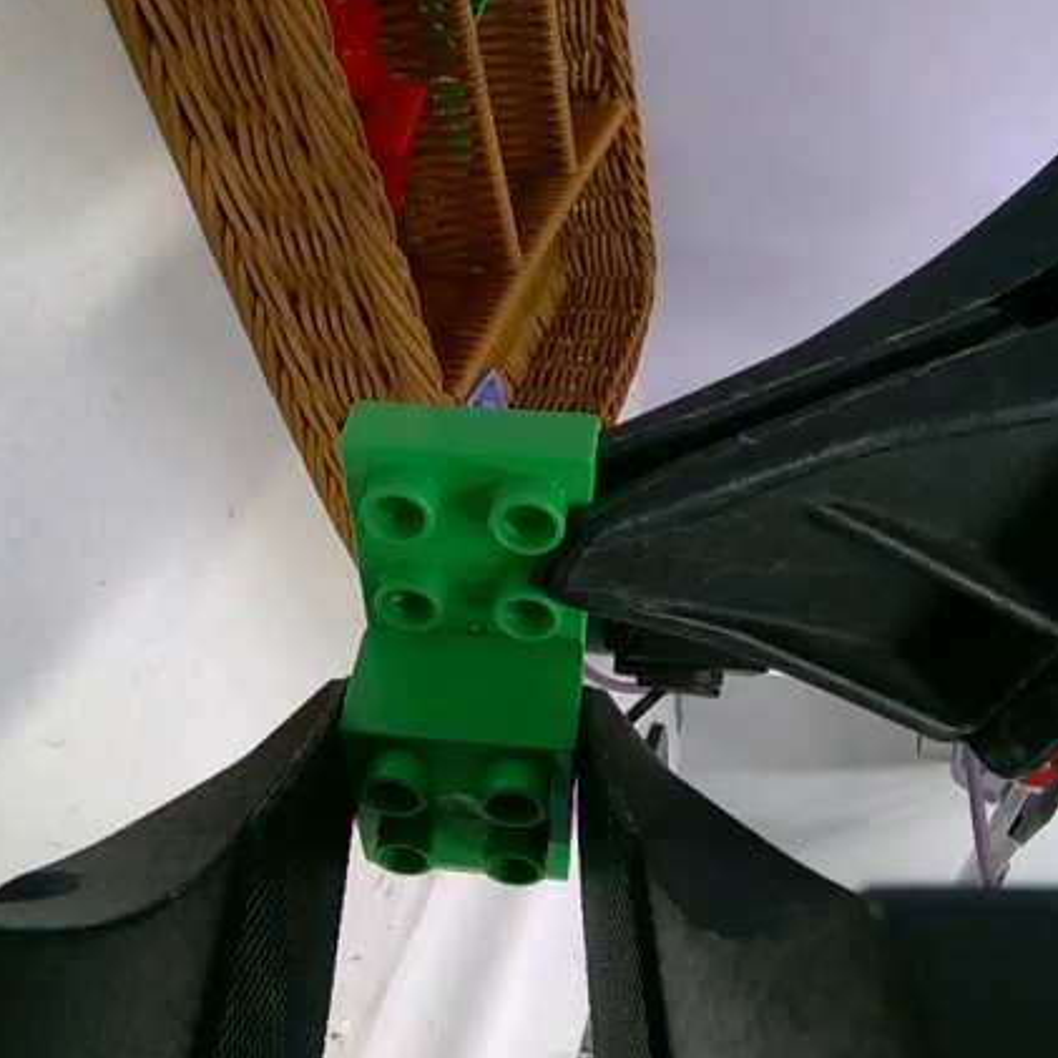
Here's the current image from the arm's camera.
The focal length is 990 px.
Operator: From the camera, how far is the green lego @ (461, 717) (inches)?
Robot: 5.1 inches
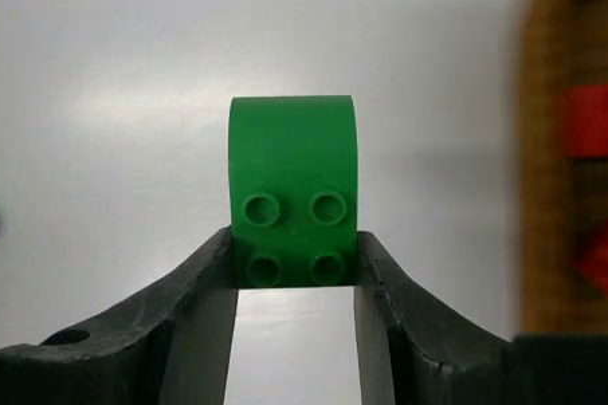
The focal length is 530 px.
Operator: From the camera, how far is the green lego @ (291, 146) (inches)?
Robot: 5.1 inches
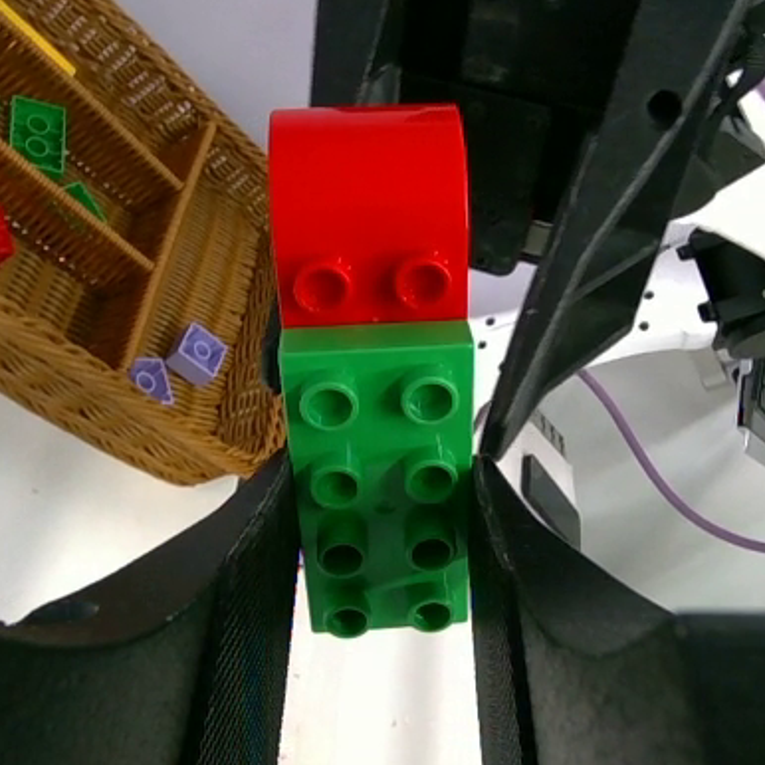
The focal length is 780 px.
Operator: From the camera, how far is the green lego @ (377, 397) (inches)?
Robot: 5.0 inches
